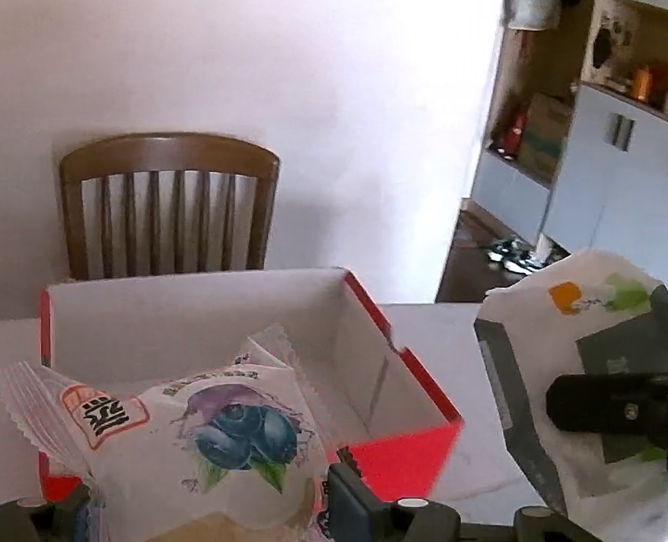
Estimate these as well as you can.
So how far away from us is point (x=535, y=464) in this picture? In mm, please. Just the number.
177

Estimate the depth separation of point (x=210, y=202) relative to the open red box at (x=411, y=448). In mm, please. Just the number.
849

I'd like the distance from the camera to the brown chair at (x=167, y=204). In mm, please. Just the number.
1194

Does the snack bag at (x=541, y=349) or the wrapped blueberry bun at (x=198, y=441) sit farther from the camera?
snack bag

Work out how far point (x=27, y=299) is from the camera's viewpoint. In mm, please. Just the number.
1173

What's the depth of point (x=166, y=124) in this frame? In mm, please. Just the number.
1121

